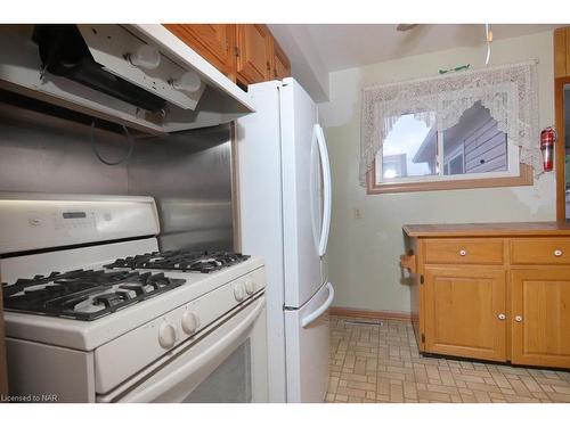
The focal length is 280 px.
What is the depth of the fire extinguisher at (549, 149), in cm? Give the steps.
Edge pixels: (548, 127), (548, 171)
Real span ≈ 34.1 cm
Span in pixels = 171 - 127 = 44 px
Depth = focal length * real span / span in pixels = 280 * 34.1 / 44 = 217.0 cm
